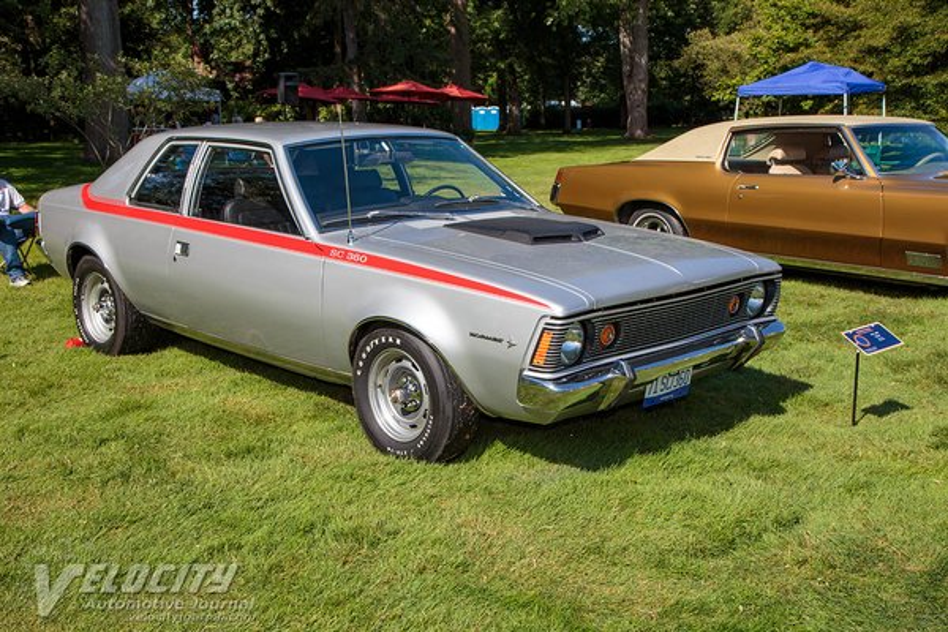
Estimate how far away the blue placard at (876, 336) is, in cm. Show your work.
Opposite edges: (841, 334), (903, 344)
Physical span: about 32.3 cm
Span in the image = sqrt((903 - 841)^2 + (344 - 334)^2) = 63 px
Focal length: about 980 px
Depth = focal length * physical span / span in the image = 980 * 32.3 / 63 = 502.4 cm
